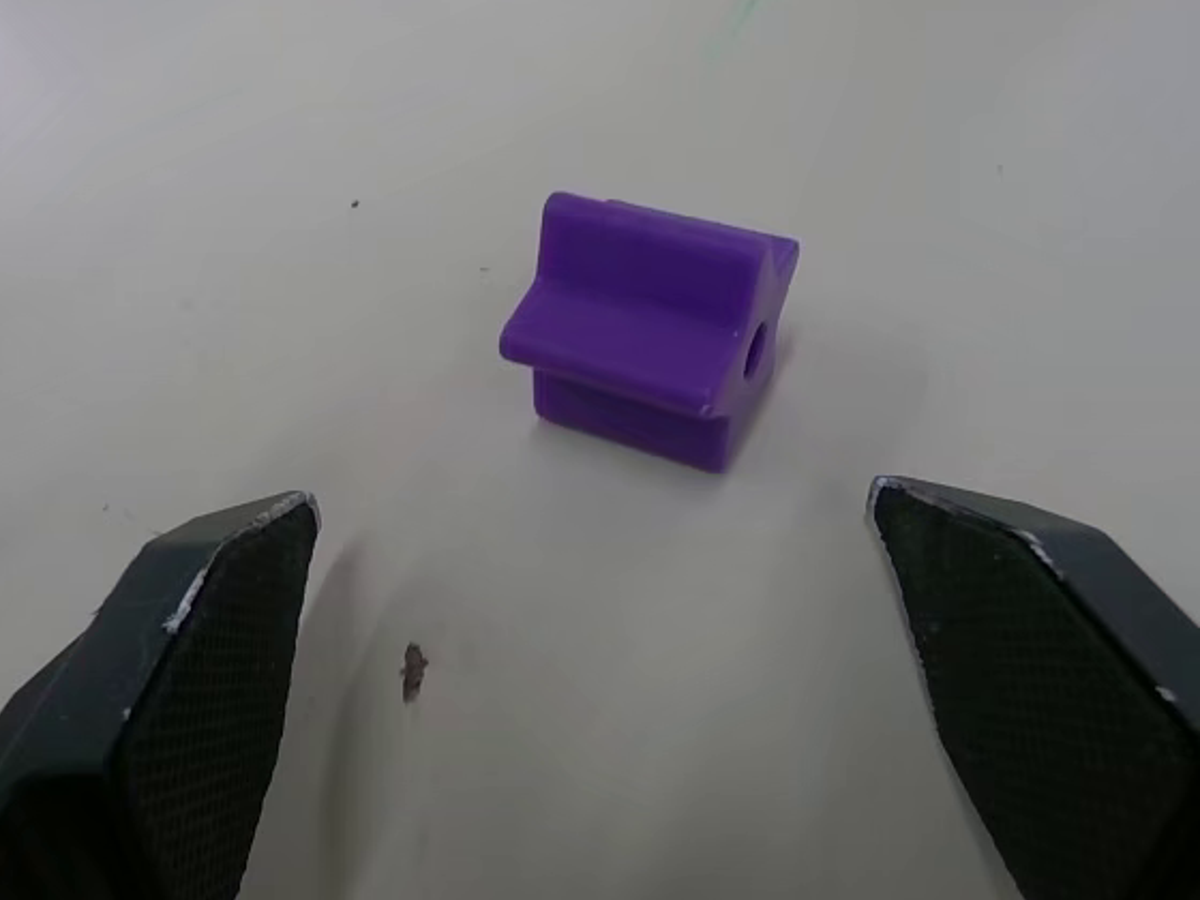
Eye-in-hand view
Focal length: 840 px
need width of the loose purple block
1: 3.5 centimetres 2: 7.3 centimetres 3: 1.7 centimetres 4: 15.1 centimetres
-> 1
